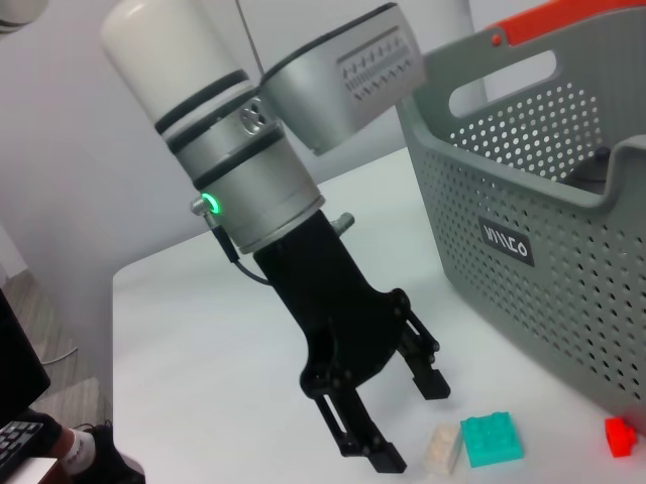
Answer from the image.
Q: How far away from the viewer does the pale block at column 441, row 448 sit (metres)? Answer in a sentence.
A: The pale block at column 441, row 448 lies at roughly 0.391 metres from the camera.
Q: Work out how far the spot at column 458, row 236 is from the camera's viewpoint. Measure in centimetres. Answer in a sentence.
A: From where the picture was taken, the spot at column 458, row 236 is about 46.7 centimetres away.
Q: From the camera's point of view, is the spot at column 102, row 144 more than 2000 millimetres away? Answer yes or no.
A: No.
